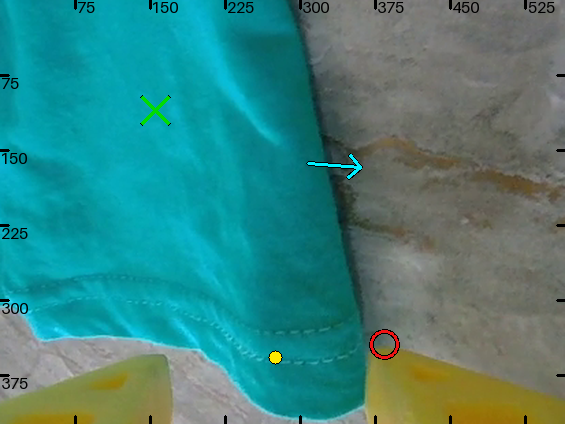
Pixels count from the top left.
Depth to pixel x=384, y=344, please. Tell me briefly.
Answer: The range from the camera to pixel x=384, y=344 is 110 mm.
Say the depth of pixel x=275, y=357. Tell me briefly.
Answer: The estimated depth of pixel x=275, y=357 from the camera is 109 mm.
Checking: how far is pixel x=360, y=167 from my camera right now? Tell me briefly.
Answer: Pixel x=360, y=167 is at a depth of 96 mm.
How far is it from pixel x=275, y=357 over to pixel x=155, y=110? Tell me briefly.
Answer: Taking depth into account, pixel x=275, y=357 and pixel x=155, y=110 are 57 mm apart.
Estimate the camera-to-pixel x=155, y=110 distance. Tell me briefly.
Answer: The range from the camera to pixel x=155, y=110 is 113 mm.
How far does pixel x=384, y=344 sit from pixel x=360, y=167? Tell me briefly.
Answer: Taking depth into account, pixel x=360, y=167 and pixel x=384, y=344 are 38 mm apart.
